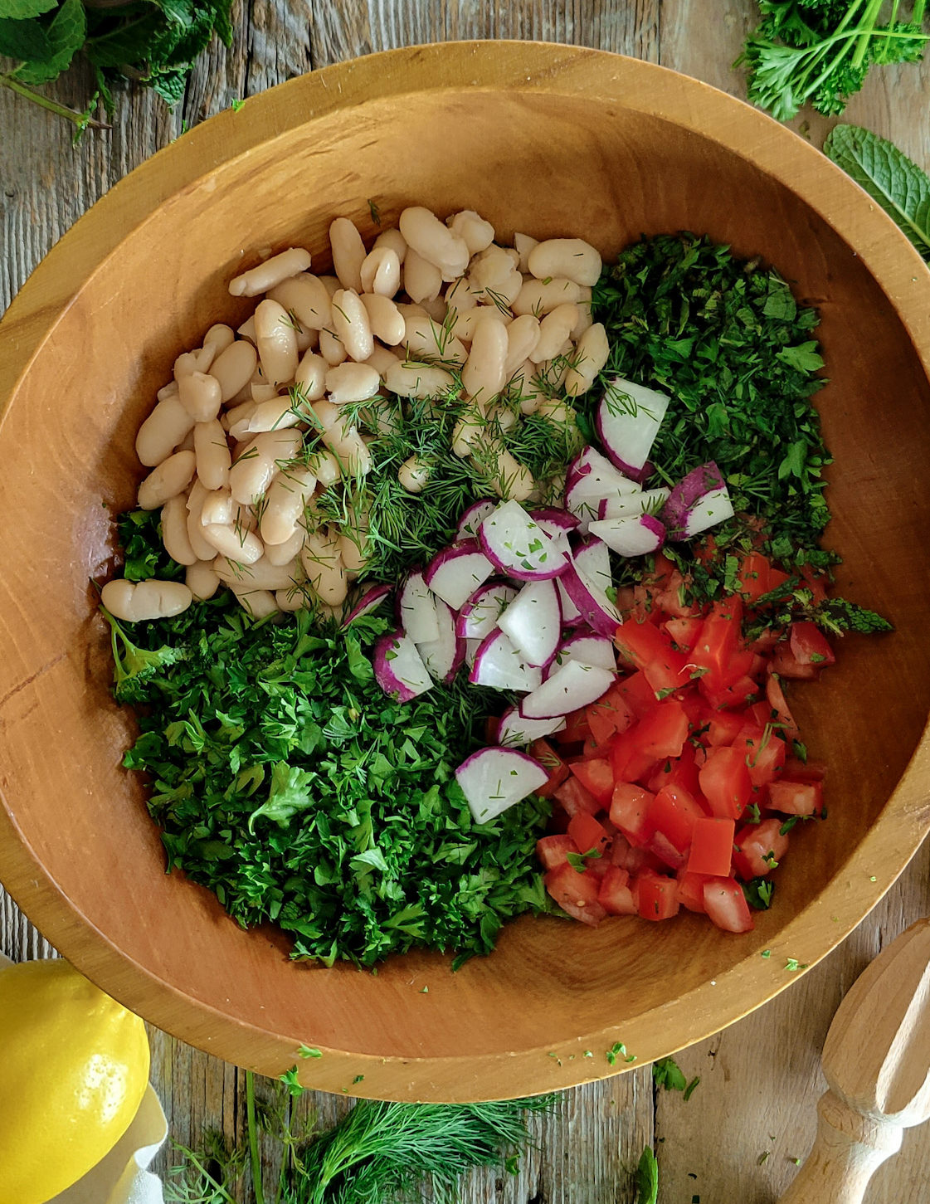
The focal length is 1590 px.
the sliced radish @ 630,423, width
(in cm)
around 2.2cm
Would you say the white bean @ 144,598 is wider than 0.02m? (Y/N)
N
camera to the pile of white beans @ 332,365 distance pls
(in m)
around 0.385m
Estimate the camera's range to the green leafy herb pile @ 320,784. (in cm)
around 38.1cm
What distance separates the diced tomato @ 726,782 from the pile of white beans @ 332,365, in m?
around 0.137m
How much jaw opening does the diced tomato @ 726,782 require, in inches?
around 0.5in
